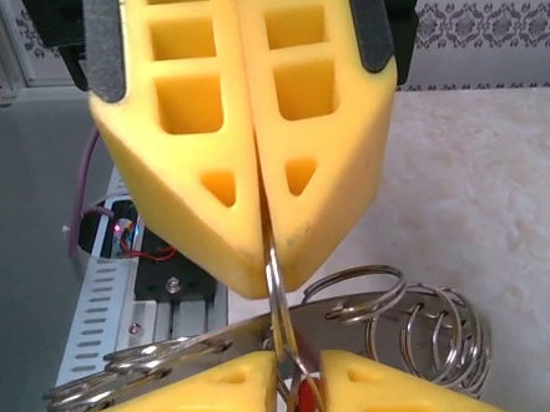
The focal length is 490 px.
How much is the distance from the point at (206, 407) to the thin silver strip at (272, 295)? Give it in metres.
Roughly 0.019 m.
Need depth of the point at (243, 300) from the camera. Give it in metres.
Roughly 0.436 m.
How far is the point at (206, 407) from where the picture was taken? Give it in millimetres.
Roughly 72 mm.
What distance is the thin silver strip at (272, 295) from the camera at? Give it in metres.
Roughly 0.079 m.
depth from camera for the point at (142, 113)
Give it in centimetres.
Roughly 7.8 cm.
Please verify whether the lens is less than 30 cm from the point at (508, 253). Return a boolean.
False
